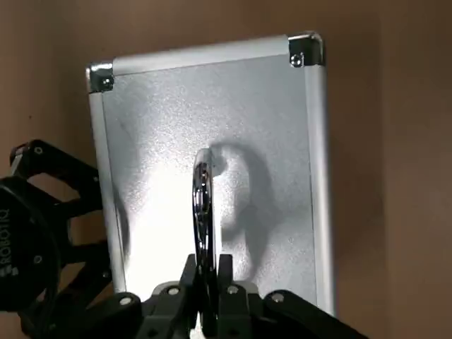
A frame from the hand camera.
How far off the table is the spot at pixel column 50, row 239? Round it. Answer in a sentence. It's 17 centimetres up.
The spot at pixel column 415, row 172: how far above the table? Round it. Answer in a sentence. Its height is 0 centimetres.
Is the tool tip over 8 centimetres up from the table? Yes.
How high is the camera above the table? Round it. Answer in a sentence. It's 33 centimetres up.
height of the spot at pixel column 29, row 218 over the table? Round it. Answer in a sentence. It's 17 centimetres up.
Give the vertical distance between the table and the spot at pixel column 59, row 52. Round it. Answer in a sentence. It's 0 centimetres up.
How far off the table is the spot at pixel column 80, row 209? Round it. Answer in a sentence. Its height is 14 centimetres.
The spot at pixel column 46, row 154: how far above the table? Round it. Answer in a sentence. Its height is 15 centimetres.
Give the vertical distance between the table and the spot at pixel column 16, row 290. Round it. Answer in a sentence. Its height is 19 centimetres.
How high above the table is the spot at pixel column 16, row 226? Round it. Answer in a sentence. Its height is 18 centimetres.
